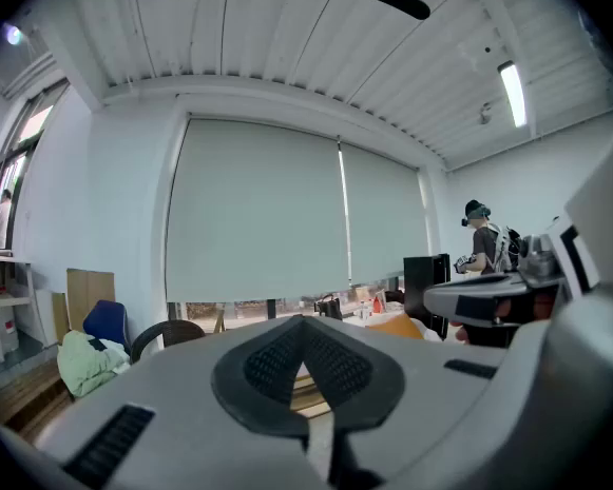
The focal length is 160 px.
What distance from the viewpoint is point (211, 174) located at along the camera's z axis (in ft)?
4.081

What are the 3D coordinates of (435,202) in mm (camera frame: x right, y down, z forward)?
(2260, -717, 2314)

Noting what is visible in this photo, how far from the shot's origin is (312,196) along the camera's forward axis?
63.34 inches

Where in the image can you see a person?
(483, 237)

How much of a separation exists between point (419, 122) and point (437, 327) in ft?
9.329

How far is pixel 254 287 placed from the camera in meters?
1.327

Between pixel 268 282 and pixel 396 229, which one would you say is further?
pixel 396 229

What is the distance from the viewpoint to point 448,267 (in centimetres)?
159.1

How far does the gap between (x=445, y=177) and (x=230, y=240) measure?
4.238 metres

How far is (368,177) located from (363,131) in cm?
63.3

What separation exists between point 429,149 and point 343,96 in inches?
82.62

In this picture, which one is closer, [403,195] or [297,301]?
[297,301]

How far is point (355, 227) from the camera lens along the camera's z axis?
1794 mm

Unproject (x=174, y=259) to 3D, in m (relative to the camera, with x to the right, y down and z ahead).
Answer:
(-1.088, 0.133, 1.090)

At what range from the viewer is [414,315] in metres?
1.607

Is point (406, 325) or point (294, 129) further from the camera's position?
point (294, 129)

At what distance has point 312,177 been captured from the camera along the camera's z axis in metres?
1.628

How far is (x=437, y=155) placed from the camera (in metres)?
2.450
